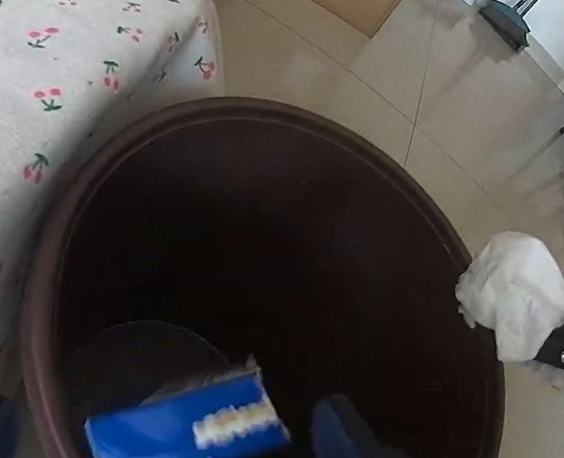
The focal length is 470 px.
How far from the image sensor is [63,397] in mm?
131

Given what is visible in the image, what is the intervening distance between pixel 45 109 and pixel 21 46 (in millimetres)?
42

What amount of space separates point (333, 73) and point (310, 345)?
0.65 metres

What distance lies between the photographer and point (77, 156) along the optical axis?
0.16 metres

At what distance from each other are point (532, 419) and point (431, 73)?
0.88 meters

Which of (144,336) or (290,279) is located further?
(144,336)

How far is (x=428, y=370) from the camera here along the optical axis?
295 mm

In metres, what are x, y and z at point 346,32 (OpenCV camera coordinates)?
(0.171, -0.460, 1.043)

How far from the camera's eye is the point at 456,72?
1333 millimetres

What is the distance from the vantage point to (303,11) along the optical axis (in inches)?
39.00

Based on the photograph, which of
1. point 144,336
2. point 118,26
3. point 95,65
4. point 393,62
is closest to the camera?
point 95,65

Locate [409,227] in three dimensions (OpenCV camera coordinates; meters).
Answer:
(0.083, -0.003, 0.298)

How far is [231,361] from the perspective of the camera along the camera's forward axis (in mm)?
471

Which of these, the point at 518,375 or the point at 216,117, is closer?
the point at 216,117

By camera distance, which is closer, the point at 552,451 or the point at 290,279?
the point at 290,279

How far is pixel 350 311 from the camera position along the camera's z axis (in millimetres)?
344

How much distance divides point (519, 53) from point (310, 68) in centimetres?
190.3

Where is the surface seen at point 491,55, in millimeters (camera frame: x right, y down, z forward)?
(906, -720, 1738)

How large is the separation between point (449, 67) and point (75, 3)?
1348mm

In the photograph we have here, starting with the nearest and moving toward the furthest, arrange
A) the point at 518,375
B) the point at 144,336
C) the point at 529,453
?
the point at 144,336 < the point at 529,453 < the point at 518,375

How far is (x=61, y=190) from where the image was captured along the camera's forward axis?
0.16 meters

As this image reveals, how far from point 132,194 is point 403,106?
87.2cm

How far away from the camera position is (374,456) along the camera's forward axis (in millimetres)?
87
